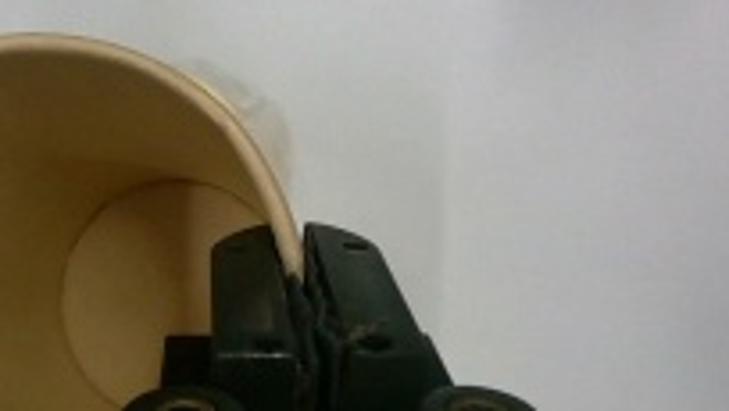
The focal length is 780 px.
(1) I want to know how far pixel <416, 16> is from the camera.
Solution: Approximately 39.2 centimeters.
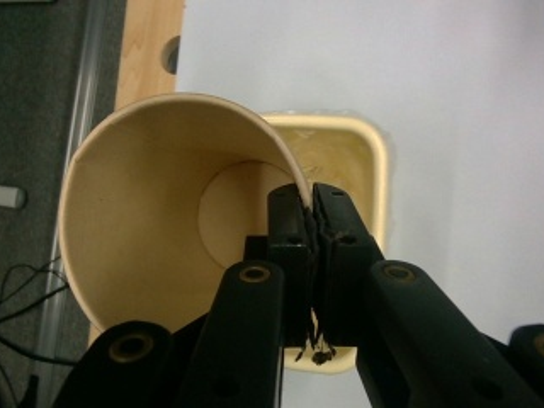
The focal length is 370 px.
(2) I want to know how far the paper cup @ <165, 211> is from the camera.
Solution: Approximately 17.6 centimeters.
